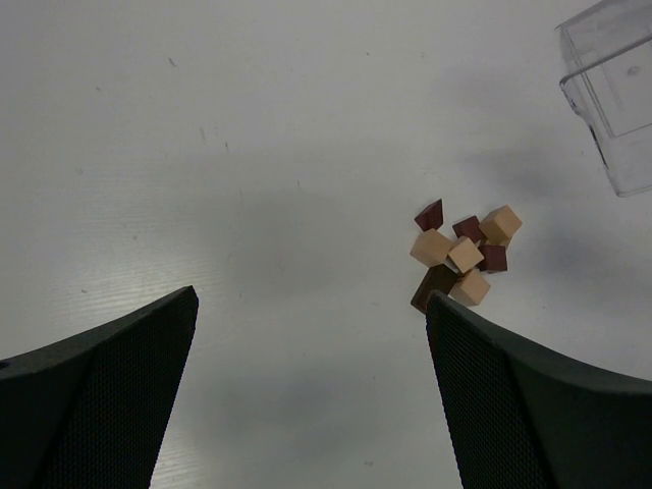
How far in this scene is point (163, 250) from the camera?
1.261 feet

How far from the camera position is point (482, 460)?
94 mm

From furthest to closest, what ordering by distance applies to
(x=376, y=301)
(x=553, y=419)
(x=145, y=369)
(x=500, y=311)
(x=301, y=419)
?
(x=500, y=311) > (x=376, y=301) > (x=301, y=419) > (x=145, y=369) > (x=553, y=419)

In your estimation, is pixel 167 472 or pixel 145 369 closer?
pixel 145 369

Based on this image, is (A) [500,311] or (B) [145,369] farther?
(A) [500,311]

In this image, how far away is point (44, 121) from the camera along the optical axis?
37.7 centimetres

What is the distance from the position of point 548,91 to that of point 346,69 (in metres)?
0.32

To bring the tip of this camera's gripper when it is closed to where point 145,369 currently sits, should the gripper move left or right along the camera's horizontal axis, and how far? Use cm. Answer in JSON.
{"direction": "left", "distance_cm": 4.3}

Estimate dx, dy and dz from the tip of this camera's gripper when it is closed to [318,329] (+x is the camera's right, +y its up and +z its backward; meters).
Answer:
(0.000, -0.068, -0.263)

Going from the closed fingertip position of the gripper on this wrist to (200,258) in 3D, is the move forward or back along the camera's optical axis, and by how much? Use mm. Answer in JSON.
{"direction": "forward", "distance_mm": 243}

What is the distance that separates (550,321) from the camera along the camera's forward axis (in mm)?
502

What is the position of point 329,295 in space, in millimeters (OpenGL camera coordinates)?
(5, -52, -423)

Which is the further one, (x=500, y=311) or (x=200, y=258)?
(x=500, y=311)

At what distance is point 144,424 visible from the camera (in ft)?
0.35

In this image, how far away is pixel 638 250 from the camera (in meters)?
0.57

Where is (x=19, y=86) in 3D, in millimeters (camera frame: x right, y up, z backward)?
(-291, 154, -377)

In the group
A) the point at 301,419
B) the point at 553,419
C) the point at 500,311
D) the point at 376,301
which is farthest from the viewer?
the point at 500,311

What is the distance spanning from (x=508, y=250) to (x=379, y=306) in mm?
197

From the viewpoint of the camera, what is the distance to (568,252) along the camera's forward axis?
534 mm

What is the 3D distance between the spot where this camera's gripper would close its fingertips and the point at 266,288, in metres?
0.26

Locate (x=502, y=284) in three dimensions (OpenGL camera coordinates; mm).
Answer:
(221, -47, -491)

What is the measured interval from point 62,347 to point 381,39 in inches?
21.04

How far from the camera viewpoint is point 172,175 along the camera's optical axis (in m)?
0.40

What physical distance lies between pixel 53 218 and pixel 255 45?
0.933 feet

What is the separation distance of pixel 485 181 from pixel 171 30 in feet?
1.36

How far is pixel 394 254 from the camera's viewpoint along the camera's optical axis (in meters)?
0.46

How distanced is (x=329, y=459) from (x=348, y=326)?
0.13 metres
